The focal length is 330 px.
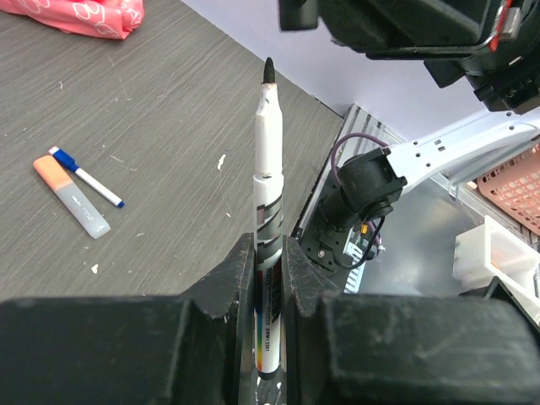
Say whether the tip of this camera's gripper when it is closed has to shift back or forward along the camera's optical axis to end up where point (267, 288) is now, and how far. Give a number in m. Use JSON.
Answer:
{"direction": "back", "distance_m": 0.026}

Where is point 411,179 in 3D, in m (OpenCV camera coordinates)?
(0.183, -0.032, 0.427)

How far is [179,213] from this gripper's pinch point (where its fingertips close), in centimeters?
32.4

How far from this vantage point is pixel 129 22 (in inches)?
20.59

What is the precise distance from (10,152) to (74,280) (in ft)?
0.58

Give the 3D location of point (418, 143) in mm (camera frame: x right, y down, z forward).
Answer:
(196, -79, 434)

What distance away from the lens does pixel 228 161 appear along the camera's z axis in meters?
0.53

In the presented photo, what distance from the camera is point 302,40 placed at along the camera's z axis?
26.49 inches

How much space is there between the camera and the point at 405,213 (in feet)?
2.13

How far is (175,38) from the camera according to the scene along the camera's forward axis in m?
0.60

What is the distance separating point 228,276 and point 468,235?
2.216 ft

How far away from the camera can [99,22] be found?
0.49 m

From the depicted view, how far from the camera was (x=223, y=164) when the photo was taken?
20.38 inches

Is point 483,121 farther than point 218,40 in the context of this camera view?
No

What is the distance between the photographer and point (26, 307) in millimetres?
34

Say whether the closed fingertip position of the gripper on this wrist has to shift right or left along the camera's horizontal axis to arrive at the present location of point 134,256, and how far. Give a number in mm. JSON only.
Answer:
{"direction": "left", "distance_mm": 163}

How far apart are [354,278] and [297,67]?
46.6 centimetres

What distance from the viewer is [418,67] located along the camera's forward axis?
24.96 inches

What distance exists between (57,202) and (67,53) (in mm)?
250

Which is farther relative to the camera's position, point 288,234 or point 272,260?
point 288,234

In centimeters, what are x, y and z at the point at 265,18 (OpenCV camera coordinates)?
(-1.0, -37.5, 66.6)

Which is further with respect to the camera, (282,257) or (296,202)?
(296,202)

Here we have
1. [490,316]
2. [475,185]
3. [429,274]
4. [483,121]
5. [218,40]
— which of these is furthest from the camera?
[475,185]

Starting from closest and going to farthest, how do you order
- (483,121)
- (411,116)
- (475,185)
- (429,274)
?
(483,121) → (429,274) → (411,116) → (475,185)

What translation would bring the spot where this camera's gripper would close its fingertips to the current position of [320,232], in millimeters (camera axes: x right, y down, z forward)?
(81, 28, 374)

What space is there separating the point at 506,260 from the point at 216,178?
0.60 metres

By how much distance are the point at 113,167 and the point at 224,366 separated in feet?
1.43
